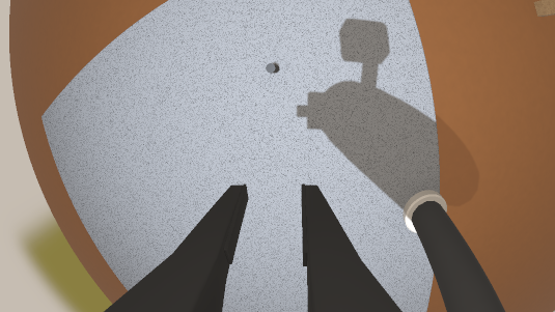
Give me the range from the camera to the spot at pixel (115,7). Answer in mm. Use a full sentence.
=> The spot at pixel (115,7) has a depth from the camera of 1288mm.
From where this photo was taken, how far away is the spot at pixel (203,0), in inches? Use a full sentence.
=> Along the camera's viewing axis, the spot at pixel (203,0) is 13.5in out.
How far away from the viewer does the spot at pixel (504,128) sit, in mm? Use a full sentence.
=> The camera sees the spot at pixel (504,128) at a depth of 1012mm.
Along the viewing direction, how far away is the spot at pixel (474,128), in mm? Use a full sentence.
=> Relative to the camera, the spot at pixel (474,128) sits at a depth of 1077mm.
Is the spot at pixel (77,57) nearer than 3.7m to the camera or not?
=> Yes.
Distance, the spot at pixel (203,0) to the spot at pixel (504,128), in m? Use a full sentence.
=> In the real scene, the spot at pixel (203,0) and the spot at pixel (504,128) are separated by 1.750m, point to point.
